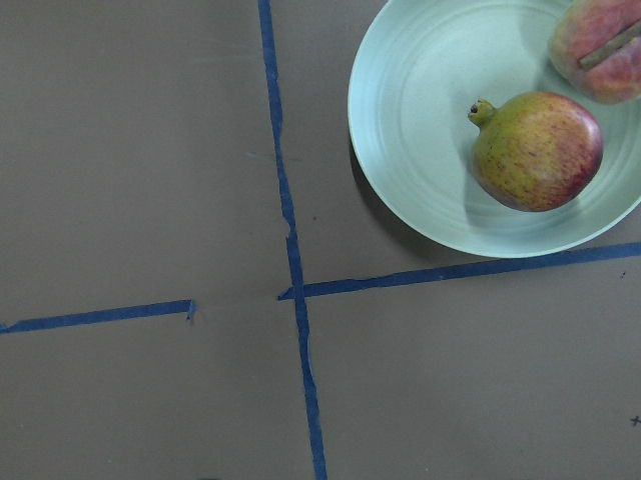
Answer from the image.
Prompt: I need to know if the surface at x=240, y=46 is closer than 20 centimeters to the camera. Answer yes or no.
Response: No.

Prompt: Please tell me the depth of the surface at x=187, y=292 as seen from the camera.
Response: 39.0 centimeters.

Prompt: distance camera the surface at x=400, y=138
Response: 35.8 centimeters.

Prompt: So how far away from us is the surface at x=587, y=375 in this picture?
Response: 34.4 centimeters.

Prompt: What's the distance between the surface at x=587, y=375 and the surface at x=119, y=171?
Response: 41.1 centimeters.

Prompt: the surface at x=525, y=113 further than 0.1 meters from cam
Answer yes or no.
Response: Yes.

